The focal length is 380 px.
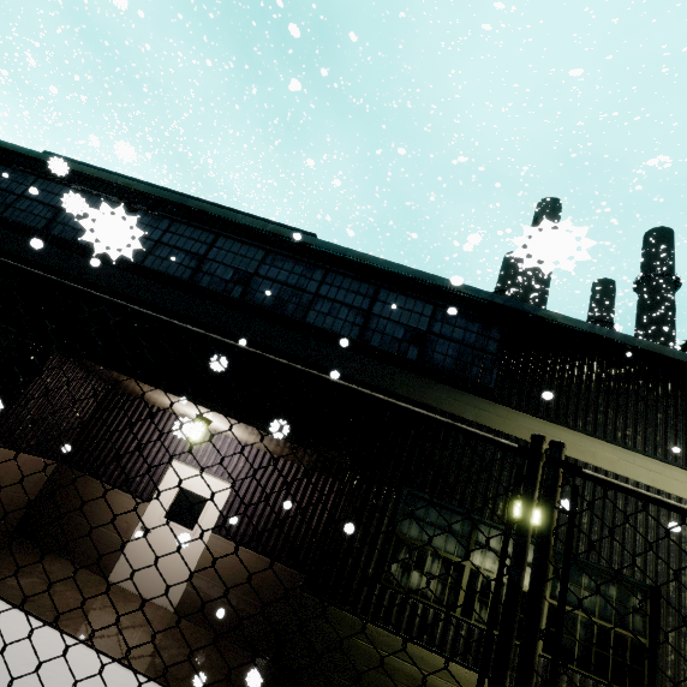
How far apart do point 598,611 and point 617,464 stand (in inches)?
90.6

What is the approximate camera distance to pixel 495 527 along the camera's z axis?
630cm

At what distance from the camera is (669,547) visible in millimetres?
6135

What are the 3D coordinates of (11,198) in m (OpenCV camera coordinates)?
(-8.06, -3.51, 9.12)

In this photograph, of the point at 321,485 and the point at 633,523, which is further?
the point at 321,485

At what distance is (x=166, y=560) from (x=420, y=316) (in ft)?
23.4

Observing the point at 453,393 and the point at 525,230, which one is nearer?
the point at 525,230

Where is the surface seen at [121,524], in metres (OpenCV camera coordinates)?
(-4.60, 3.74, 7.76)

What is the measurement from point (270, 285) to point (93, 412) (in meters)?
5.17

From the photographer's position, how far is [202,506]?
8027mm

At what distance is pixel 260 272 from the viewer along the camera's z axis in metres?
8.38

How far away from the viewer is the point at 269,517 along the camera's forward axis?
7.92 metres

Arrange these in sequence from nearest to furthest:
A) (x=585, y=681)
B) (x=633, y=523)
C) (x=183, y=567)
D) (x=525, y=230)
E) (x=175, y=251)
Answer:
(x=525, y=230), (x=585, y=681), (x=633, y=523), (x=183, y=567), (x=175, y=251)

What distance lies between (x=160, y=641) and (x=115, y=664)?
3.78 feet

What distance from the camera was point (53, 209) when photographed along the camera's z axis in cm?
900

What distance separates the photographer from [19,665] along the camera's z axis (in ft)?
13.1

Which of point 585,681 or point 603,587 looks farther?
point 603,587

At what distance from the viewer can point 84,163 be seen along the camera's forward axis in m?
13.7

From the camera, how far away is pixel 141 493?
8.03m

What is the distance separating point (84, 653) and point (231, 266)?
22.3 ft

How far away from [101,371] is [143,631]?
4.48 meters

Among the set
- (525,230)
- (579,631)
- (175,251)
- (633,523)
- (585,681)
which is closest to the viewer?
(525,230)

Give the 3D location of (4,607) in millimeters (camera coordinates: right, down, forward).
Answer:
(-4551, 3531, 4954)
